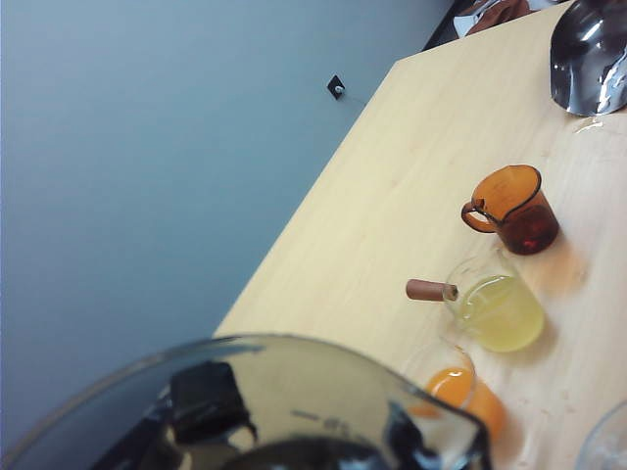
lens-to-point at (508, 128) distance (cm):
53
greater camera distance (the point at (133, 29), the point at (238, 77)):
point at (238, 77)
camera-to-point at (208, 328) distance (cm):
175
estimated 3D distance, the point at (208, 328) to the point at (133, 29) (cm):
111
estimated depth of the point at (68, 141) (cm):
142
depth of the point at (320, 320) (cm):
52
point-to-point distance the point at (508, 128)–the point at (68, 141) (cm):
137
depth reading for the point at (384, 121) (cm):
75
